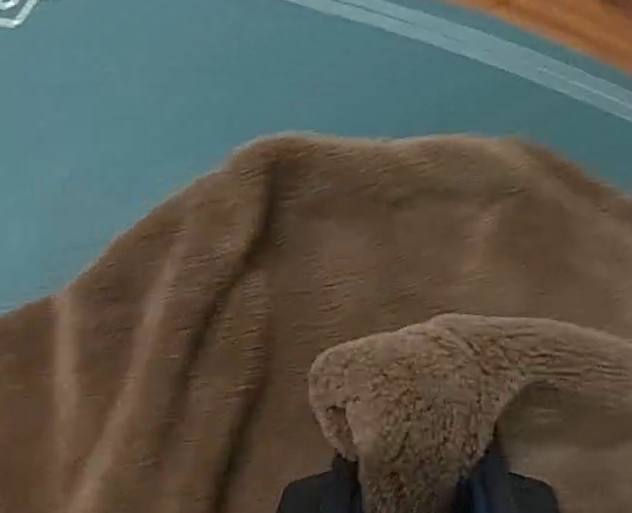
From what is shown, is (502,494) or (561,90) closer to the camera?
(502,494)

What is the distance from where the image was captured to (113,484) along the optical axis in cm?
16.9

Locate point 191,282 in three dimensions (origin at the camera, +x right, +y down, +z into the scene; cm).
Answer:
(-4.2, 0.8, 19.7)

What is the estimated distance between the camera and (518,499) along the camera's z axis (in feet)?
0.277

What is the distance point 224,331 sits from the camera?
203 millimetres

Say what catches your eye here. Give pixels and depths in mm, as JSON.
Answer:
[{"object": "brown fleece garment", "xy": [136, 392], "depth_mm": 183}]

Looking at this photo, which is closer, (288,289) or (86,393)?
(86,393)

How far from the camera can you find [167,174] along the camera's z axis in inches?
9.88

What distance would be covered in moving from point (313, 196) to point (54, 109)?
0.431ft

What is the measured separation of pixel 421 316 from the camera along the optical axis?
0.225 metres

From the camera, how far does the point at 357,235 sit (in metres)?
0.232

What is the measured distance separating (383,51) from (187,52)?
0.348ft

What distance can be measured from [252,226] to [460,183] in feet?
0.297

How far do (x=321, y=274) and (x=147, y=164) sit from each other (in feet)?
0.305

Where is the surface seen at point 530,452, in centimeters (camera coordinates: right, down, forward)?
(7.1, 6.7, 18.4)

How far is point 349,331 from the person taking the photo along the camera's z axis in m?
0.217

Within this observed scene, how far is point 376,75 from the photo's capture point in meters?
0.302

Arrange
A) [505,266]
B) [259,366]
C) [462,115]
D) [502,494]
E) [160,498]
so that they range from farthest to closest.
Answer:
[462,115]
[505,266]
[259,366]
[160,498]
[502,494]
